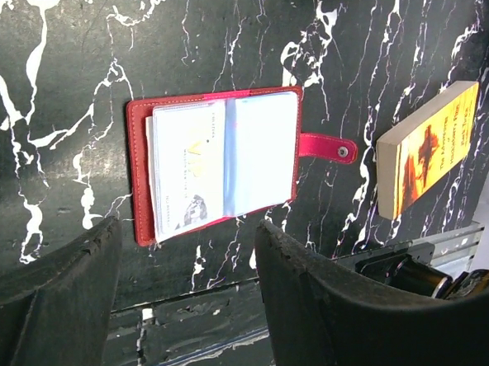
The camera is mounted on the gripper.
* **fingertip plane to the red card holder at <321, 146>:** 14.7 cm.
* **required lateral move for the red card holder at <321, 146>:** Right.
